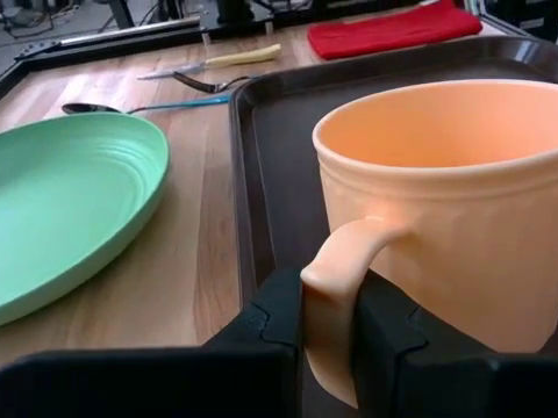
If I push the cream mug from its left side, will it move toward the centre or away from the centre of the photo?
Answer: Away from the centre.
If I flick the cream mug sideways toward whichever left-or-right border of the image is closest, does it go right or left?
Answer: Right.
